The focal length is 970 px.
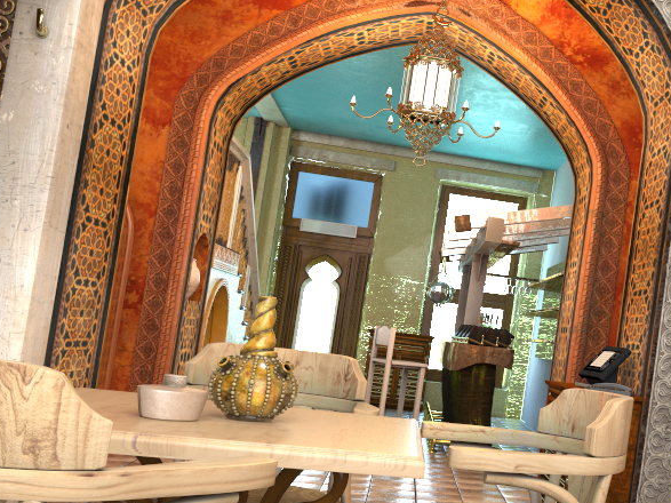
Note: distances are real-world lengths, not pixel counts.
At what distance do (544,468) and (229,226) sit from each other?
9.59m

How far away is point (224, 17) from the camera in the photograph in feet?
32.0

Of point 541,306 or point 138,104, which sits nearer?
point 138,104

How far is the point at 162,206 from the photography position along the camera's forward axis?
9624mm

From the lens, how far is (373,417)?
127 inches

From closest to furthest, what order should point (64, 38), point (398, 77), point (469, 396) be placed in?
point (64, 38)
point (469, 396)
point (398, 77)

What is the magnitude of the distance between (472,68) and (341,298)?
6747 millimetres

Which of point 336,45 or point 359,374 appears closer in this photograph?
point 359,374

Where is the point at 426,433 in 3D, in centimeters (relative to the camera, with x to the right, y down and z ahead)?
(29, 58, 318)

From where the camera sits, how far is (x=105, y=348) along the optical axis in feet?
31.3

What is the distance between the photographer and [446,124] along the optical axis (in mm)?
8739

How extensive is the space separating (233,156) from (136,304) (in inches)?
101

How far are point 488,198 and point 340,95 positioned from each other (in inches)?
163

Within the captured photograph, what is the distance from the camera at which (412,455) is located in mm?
2318

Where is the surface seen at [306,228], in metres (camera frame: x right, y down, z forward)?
(-0.45, -0.39, 17.46)

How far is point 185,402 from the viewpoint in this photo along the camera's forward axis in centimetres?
263

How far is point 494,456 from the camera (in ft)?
8.17

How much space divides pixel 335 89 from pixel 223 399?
1158cm

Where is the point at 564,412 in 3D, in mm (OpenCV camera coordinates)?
(727, 525, 3124)

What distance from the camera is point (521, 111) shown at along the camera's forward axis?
13.2m

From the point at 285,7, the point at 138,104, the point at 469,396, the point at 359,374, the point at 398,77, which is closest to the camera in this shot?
the point at 359,374

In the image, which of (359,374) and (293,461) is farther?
(359,374)

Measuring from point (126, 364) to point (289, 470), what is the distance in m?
7.05
